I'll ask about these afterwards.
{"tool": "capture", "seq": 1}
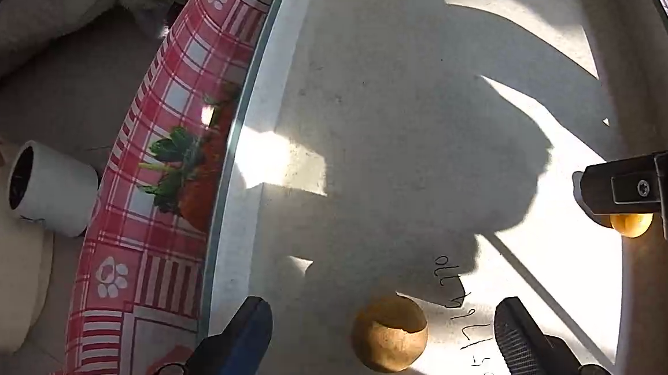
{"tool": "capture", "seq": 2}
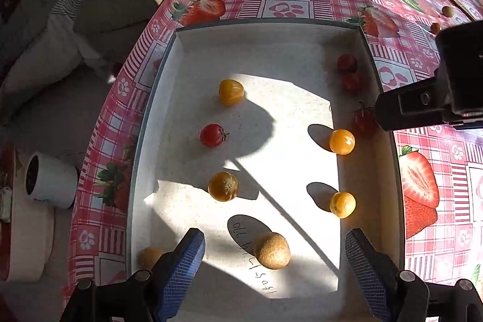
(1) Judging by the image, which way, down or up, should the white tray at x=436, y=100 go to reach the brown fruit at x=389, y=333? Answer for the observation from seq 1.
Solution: down
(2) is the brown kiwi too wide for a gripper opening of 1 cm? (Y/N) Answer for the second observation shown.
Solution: Y
